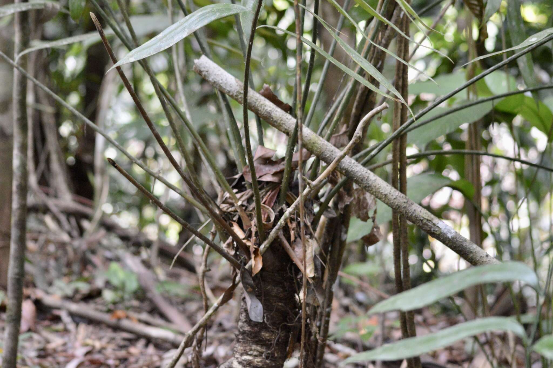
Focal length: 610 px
Give an estimate of the overall length of the bare twig seen at x=346, y=164. Tell me briefly.
Looks like 59.2 cm.
How wide must the gripper open to fit around the bare twig seen at x=346, y=164? Tell me briefly.
Around 2.7 cm, I'd say.
the plant stem seen at x=166, y=149, width
Tell me briefly.
Around 1.1 cm across.
What does the curled dry leaf seen at x=270, y=165 measure across? Tell me briefly.
Roughly 6.6 cm.
How long is the plant stem seen at x=166, y=149, measured along its longest visible side? Tell me briefly.
Around 47.0 cm long.
From the camera, how far is the bare twig seen at x=346, y=164? Tell me briefly.
Close to 102.4 cm.
Depth of the curled dry leaf seen at x=270, y=165 from the viewer? Tell me briefly.
Close to 112.7 cm.
